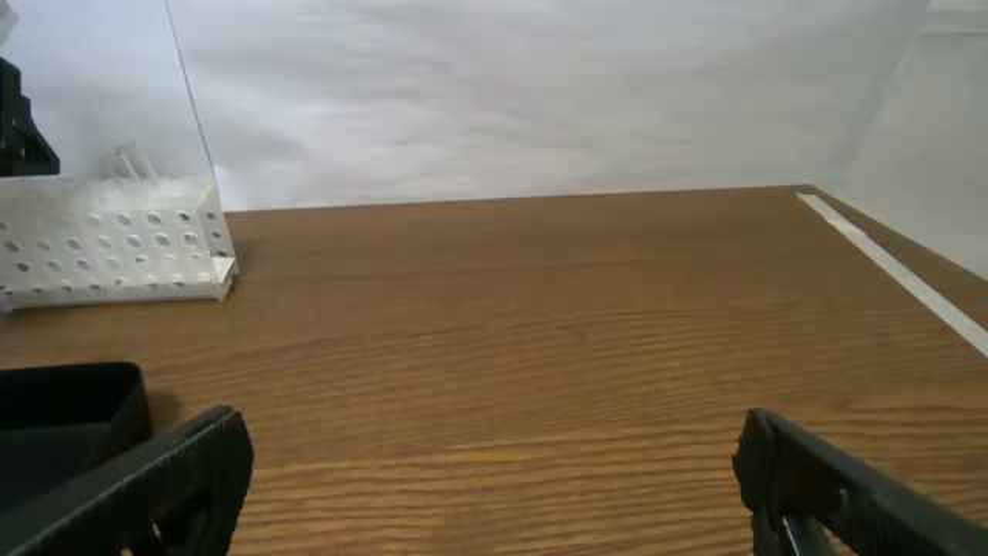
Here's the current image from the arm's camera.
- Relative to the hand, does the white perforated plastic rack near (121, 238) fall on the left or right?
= left
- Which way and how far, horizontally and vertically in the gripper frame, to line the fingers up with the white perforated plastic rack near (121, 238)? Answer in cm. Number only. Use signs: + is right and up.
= [-30.8, -8.9]
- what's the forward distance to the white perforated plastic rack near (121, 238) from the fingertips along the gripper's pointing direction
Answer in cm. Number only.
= 29.8
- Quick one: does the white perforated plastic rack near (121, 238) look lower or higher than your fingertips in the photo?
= higher
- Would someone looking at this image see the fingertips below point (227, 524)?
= no
